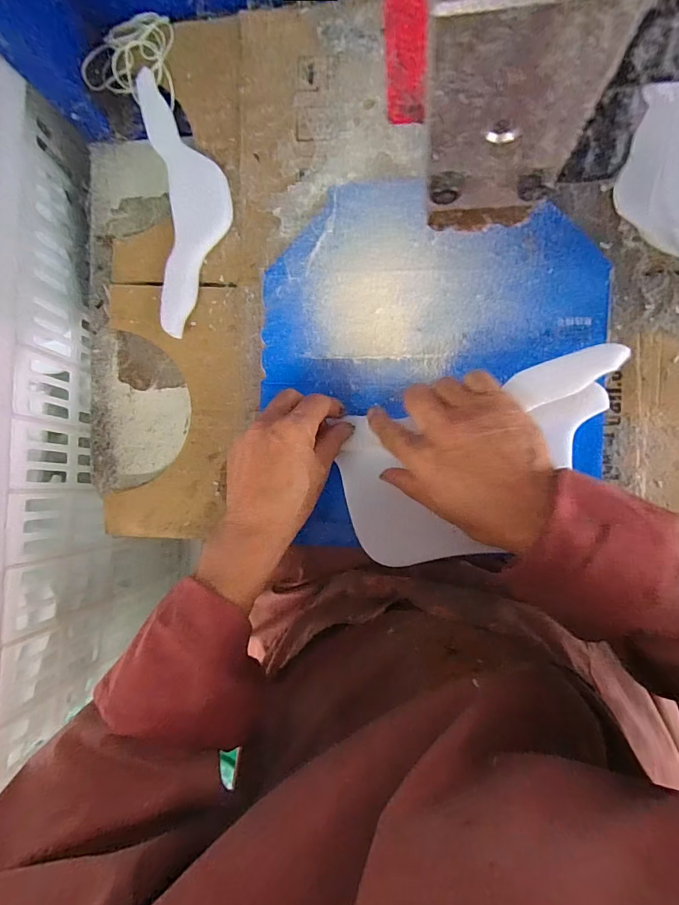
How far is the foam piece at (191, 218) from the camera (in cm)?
39.5
